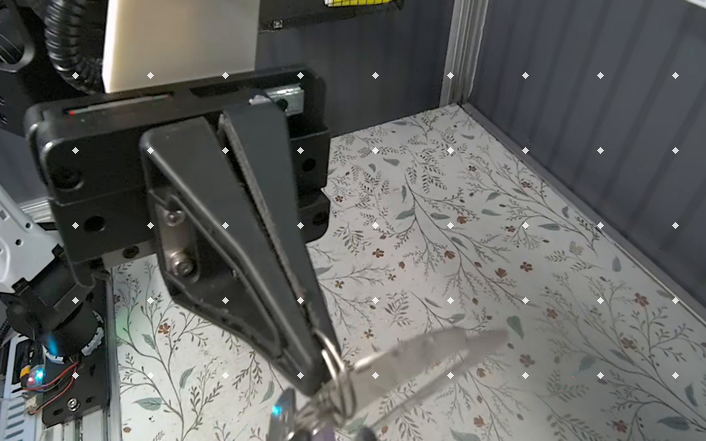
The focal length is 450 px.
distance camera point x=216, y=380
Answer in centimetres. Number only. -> 54.1
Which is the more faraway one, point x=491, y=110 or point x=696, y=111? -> point x=491, y=110
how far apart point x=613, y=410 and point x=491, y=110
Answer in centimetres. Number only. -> 58.5
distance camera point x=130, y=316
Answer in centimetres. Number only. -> 59.9
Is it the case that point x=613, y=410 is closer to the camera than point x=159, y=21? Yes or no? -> no
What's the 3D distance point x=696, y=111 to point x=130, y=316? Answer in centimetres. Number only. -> 77.2
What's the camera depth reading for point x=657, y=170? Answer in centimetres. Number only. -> 64.5
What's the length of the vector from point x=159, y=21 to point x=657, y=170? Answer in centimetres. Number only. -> 70.5
